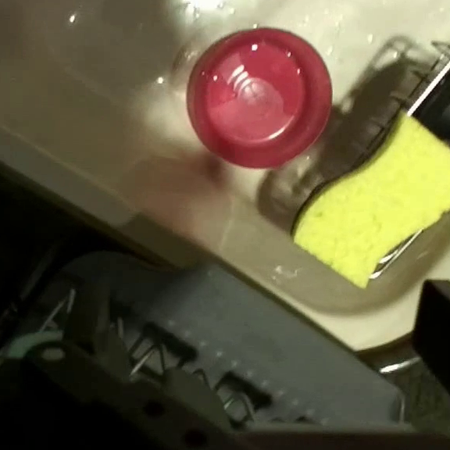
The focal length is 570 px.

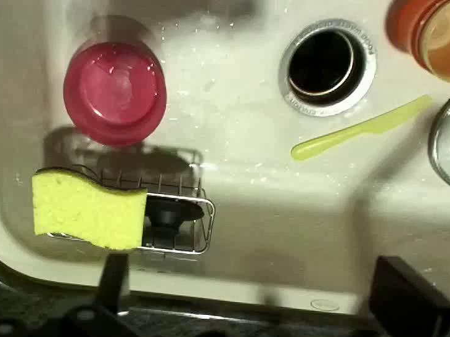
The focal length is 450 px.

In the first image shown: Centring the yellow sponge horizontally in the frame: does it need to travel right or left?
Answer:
left
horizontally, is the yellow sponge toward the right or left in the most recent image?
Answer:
left
